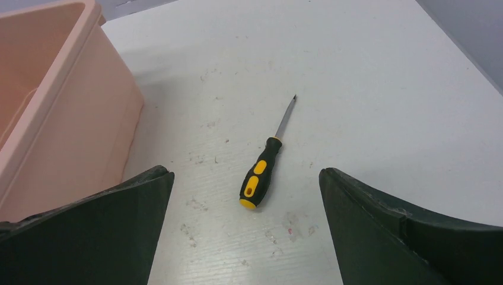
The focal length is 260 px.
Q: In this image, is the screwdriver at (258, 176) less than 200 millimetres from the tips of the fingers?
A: yep
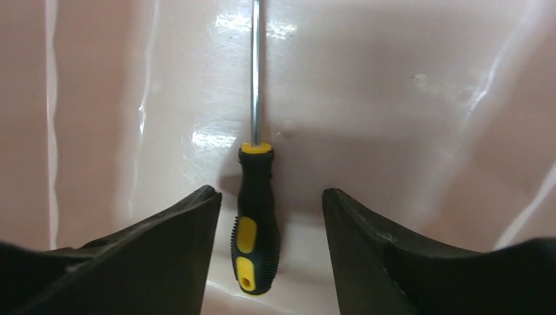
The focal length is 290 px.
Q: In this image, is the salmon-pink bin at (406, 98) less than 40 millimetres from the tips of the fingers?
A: nope
